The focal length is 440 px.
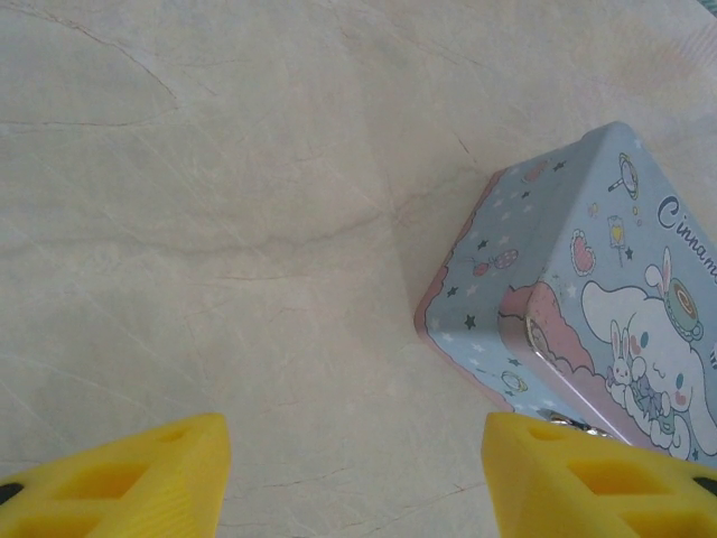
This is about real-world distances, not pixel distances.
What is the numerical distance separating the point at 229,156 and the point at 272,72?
4.9 cm

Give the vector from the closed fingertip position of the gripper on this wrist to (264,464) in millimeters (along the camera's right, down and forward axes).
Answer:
(-38, 48, 94)

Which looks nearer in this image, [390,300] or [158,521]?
[158,521]

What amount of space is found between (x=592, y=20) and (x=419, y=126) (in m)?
0.212

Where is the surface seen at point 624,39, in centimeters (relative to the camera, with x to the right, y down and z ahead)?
(22.6, -19.2, 36.1)

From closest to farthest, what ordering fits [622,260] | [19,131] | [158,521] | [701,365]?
1. [158,521]
2. [19,131]
3. [622,260]
4. [701,365]

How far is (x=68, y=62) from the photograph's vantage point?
166 millimetres

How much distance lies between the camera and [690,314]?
0.725 feet

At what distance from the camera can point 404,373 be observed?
0.739ft

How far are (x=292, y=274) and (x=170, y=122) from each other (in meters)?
0.082

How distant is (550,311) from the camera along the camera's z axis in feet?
0.562

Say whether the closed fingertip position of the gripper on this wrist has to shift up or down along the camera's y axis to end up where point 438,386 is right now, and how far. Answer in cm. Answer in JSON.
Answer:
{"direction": "down", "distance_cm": 2.6}

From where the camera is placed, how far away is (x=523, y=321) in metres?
0.166

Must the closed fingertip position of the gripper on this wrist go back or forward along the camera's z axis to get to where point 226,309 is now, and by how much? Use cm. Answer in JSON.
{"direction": "forward", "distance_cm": 9.3}

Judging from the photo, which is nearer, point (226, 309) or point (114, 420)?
point (114, 420)

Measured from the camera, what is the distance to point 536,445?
0.073 metres

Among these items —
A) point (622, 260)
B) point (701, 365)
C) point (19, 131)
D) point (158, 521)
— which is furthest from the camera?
point (701, 365)

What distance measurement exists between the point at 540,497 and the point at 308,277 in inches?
5.89

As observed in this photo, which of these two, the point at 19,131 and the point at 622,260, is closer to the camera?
the point at 19,131

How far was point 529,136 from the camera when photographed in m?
0.291

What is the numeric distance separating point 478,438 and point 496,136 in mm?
182

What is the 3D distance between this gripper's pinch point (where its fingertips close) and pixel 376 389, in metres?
0.126

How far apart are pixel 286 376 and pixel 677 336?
0.624 feet

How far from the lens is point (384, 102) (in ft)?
0.774

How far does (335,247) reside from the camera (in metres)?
0.213

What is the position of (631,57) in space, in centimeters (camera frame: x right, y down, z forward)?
(23.3, -17.8, 36.3)

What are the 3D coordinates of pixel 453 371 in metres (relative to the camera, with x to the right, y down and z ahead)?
(0.055, 0.055, 0.240)
